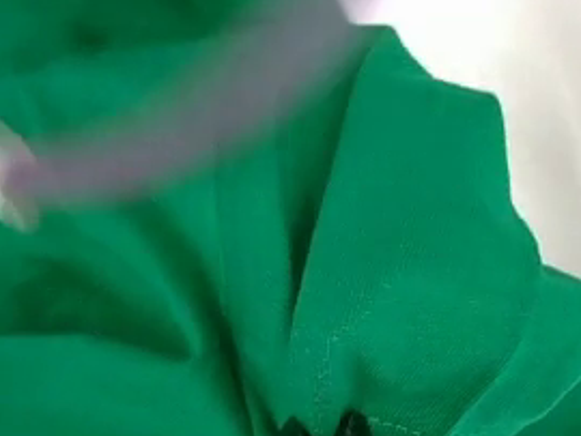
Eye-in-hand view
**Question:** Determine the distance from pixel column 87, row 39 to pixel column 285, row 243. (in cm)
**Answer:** 10.6 cm.

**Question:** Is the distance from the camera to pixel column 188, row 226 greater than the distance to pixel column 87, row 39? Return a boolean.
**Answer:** False

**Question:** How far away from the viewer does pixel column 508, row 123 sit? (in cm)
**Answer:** 29.4 cm.

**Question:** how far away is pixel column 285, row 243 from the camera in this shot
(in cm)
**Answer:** 22.9 cm.

